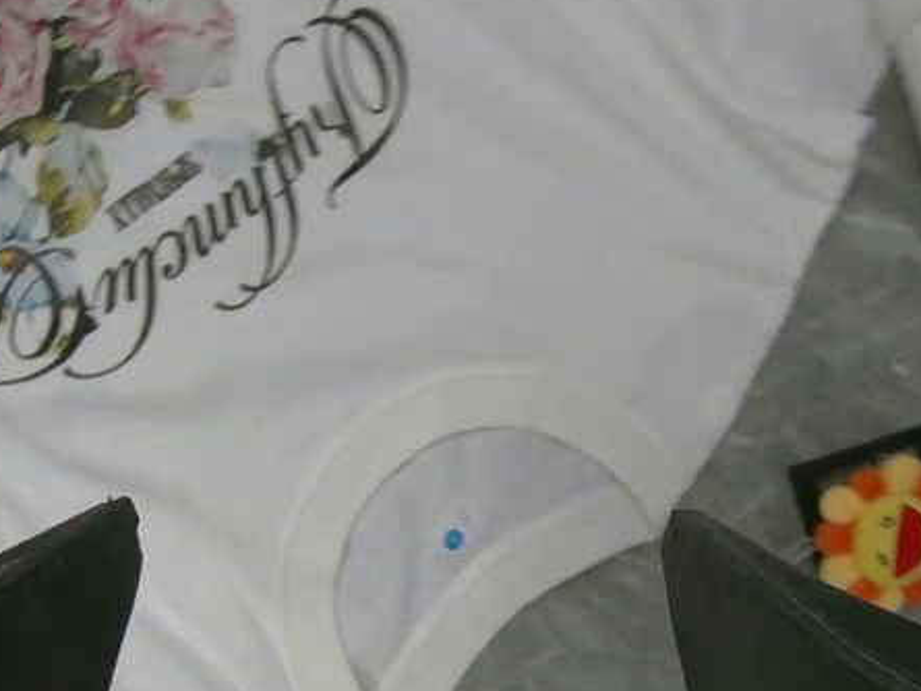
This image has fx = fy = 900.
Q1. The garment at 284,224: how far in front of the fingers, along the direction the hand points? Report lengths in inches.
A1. around 8.5 in

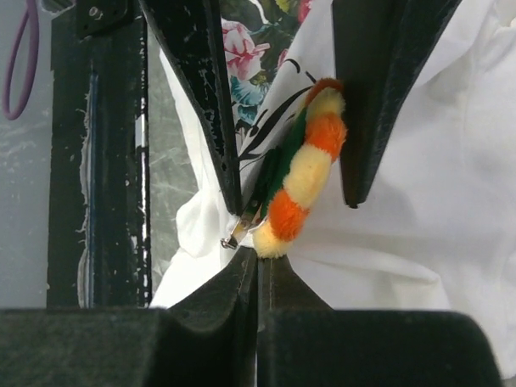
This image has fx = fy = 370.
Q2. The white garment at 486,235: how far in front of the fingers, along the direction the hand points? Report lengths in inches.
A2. around 1.4 in

